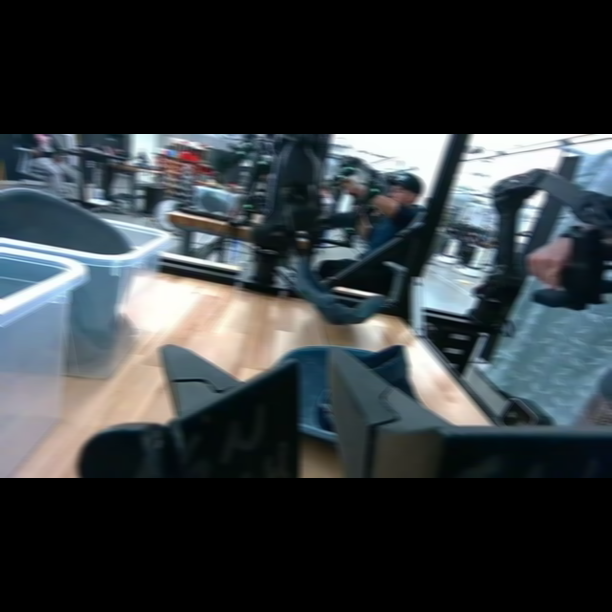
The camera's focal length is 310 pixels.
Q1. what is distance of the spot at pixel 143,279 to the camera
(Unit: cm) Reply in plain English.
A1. The camera is 38.2 cm from the spot at pixel 143,279.

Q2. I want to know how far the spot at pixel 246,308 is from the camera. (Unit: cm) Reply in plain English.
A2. The depth is 65.9 cm.

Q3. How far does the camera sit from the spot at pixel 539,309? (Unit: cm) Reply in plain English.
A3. It's about 236.5 cm away.

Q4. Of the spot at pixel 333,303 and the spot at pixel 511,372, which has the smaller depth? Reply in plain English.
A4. It's the spot at pixel 333,303.

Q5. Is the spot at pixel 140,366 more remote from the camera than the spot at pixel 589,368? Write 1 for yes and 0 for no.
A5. 0

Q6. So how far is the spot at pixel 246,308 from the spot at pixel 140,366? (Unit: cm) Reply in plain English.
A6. My estimate is 28.5 cm.

